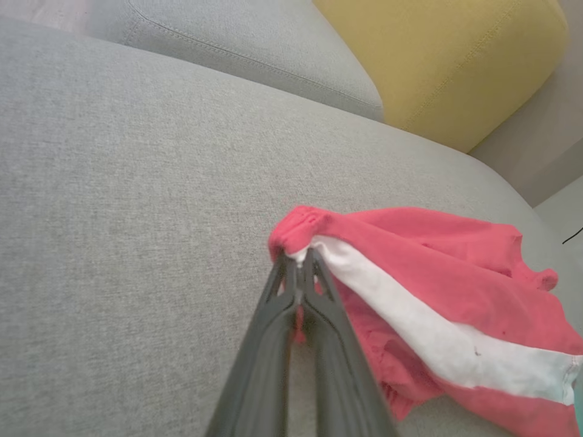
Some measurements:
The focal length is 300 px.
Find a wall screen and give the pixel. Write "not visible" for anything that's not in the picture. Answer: not visible
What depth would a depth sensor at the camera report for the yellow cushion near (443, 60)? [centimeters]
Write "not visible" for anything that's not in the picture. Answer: 60.1 cm
